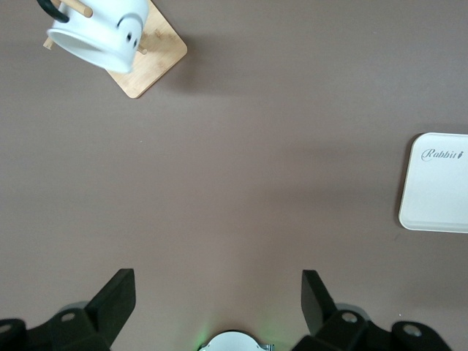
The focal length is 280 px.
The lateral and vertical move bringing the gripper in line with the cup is 132 mm left and 201 mm up.
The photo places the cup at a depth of 304 mm.
